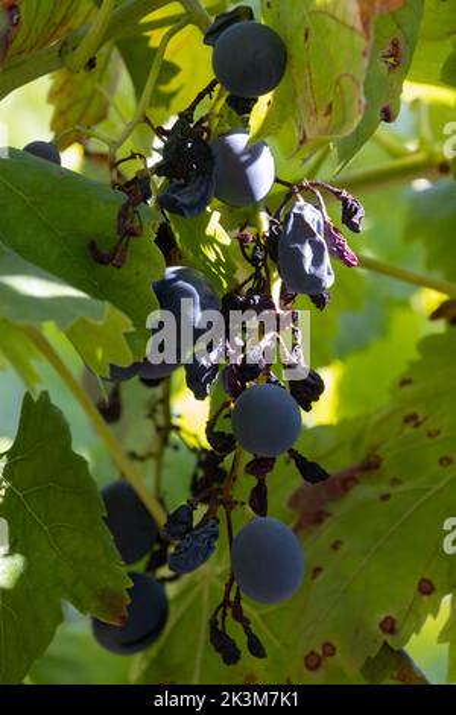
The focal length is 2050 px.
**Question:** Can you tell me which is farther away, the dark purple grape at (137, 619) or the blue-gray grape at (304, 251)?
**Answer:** The dark purple grape is more distant.

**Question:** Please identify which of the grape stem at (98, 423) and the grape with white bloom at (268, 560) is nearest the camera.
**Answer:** Looks like the grape with white bloom.

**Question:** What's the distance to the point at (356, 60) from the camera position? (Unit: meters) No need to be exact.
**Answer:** Around 0.33 m.

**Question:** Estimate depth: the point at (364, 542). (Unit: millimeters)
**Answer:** Looks like 452 mm.

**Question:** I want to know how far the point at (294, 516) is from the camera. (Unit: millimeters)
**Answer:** The depth is 464 mm.

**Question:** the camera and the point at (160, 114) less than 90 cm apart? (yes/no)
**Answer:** yes

